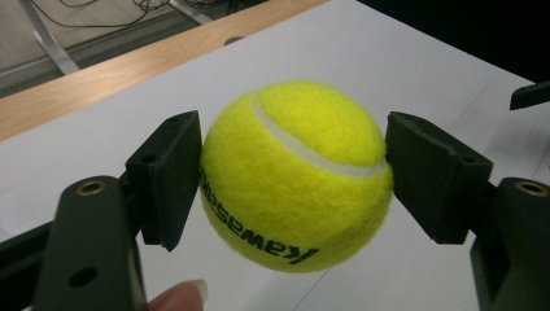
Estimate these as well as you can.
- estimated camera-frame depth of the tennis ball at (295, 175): 7.5 centimeters
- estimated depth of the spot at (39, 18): 135.8 centimeters
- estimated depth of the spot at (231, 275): 21.4 centimeters
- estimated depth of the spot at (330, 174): 7.7 centimeters
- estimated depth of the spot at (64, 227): 6.0 centimeters
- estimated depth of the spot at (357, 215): 7.9 centimeters
